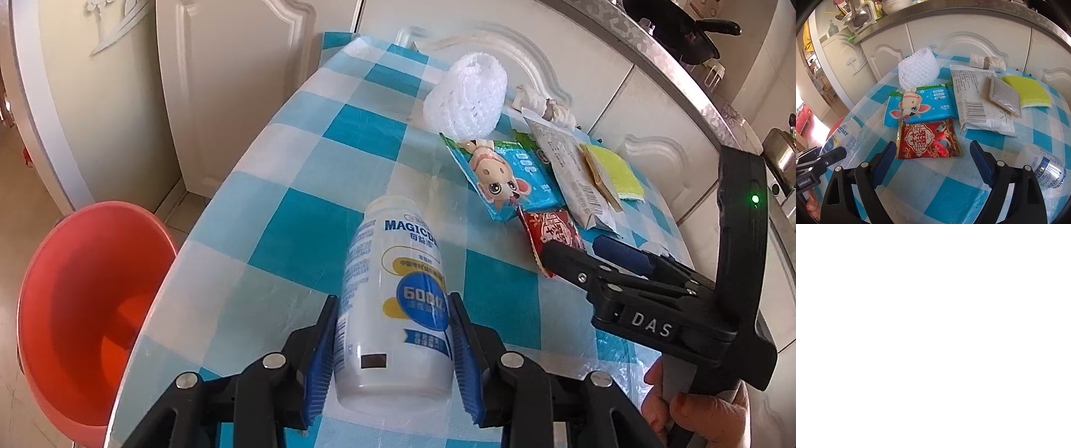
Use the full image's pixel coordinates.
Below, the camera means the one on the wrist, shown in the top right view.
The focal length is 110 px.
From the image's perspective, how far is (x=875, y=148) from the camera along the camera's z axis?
5.52 inches

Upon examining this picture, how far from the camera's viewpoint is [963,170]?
108 mm

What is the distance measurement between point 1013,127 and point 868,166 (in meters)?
0.183

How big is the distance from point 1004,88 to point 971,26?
0.731 feet

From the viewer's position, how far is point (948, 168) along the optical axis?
0.113m

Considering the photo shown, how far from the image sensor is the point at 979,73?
0.171 meters

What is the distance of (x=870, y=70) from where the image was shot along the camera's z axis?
25.78 inches

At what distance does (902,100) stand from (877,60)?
51.7cm

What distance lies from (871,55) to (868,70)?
0.676 ft

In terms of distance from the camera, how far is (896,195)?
0.314 ft

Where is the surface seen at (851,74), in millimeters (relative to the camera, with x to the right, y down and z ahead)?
(-573, -278, 529)

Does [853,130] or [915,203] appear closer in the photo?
[915,203]

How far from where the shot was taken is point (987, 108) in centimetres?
12.9

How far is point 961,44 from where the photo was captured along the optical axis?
0.275m

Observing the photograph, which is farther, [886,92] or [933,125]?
[886,92]

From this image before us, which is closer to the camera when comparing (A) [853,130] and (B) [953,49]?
(A) [853,130]

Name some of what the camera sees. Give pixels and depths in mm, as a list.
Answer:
- red snack wrapper [928, 139]: 122 mm

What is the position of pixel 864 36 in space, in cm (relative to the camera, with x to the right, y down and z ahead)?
(-36.9, -41.1, 35.1)
